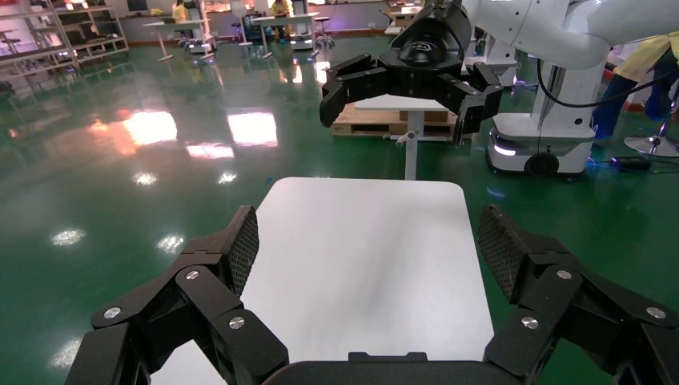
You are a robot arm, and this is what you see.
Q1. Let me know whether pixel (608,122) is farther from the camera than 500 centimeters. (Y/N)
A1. N

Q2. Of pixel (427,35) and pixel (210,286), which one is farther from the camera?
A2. pixel (427,35)

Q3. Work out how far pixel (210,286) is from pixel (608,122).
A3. 285.2 centimeters

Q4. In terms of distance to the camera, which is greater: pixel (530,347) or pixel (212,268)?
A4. pixel (212,268)

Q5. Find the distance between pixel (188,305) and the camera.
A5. 10.2 centimeters

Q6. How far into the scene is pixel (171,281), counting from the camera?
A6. 10.9 centimeters

